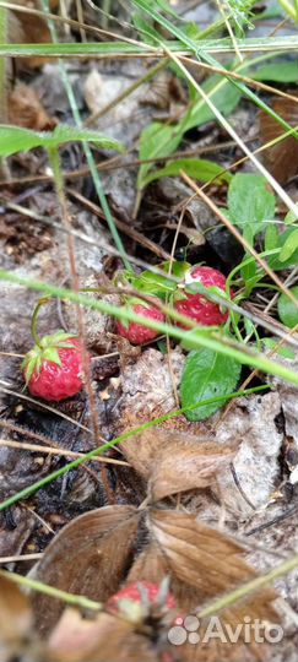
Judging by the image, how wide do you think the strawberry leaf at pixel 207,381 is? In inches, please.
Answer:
About 0.4 inches.
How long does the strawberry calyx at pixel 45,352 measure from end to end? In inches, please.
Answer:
About 0.5 inches.
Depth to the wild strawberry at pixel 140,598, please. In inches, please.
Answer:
About 6.3 inches.
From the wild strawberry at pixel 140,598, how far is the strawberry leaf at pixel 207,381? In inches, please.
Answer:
About 2.3 inches.
